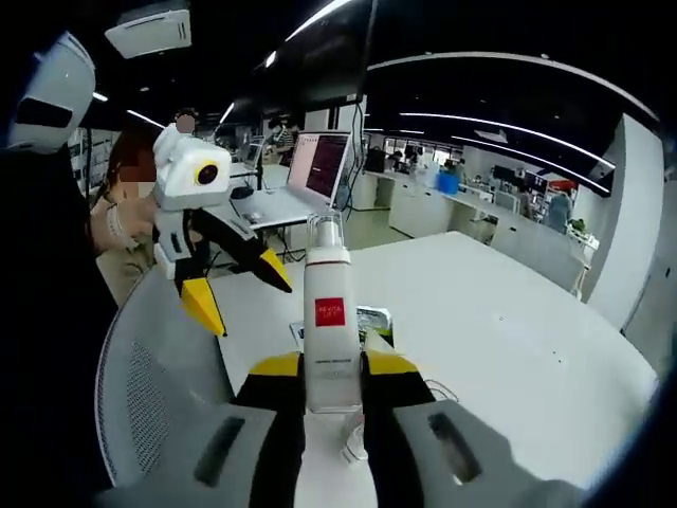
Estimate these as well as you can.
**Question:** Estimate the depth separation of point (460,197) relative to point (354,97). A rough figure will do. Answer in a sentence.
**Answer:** With point (354,97) set to zero depth, point (460,197) sits at 200 centimetres.

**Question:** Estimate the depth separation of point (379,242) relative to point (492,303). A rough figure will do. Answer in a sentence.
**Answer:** With point (492,303) set to zero depth, point (379,242) sits at 211 centimetres.

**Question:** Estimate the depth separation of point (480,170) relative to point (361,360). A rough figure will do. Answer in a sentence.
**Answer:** With point (361,360) set to zero depth, point (480,170) sits at 405 centimetres.

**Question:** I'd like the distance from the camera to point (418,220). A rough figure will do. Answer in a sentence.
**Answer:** The distance from the camera to point (418,220) is 271 centimetres.

